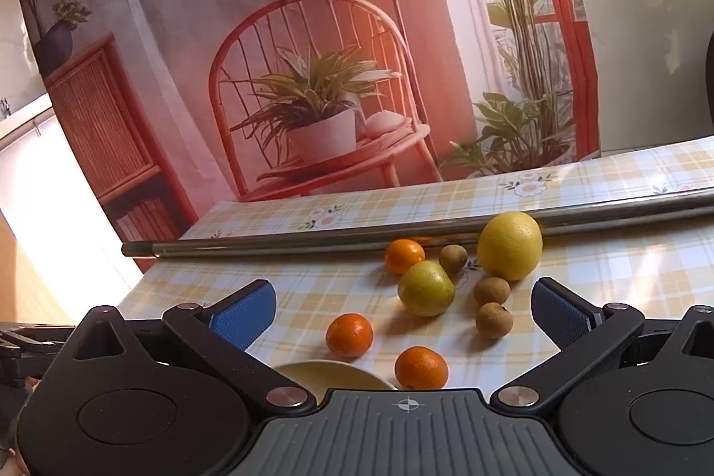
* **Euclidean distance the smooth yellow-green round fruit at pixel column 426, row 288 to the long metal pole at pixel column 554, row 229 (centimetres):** 14
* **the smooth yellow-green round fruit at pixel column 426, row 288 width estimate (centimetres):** 4
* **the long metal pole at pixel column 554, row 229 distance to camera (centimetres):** 35
